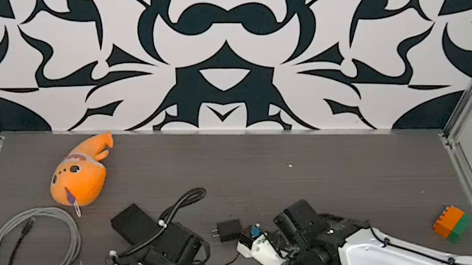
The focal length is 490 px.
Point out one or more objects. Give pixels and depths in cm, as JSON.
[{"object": "grey ethernet cable", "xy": [36, 246], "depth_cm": 102.7}, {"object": "loose black cable", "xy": [29, 221], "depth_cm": 105.2}, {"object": "orange plush toy", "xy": [78, 182], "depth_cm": 103.5}]
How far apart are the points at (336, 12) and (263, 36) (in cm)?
16.2
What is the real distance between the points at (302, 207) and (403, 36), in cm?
56.8
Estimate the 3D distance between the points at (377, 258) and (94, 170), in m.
0.644
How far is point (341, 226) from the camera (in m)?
0.711
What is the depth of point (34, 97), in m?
1.198
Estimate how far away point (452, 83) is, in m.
1.182
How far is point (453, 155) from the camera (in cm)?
126.4
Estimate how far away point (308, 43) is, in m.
1.104
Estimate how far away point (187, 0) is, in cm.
102.1
